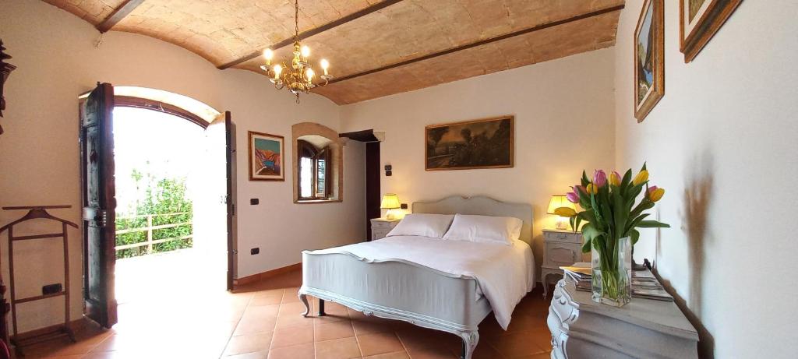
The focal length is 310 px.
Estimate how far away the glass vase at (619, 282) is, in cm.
108.9
